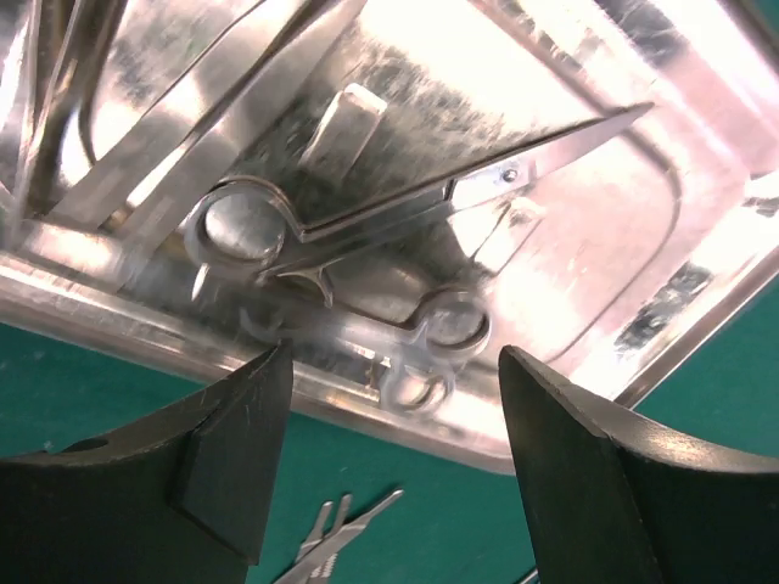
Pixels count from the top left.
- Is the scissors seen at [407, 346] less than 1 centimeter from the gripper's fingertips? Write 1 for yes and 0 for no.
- 0
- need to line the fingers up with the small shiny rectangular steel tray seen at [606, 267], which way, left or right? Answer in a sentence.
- Measured against the claw, the small shiny rectangular steel tray lies right.
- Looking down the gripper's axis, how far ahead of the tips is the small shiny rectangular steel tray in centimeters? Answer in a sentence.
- The approach-axis offset between the TCP and the small shiny rectangular steel tray is 3.4 centimeters.
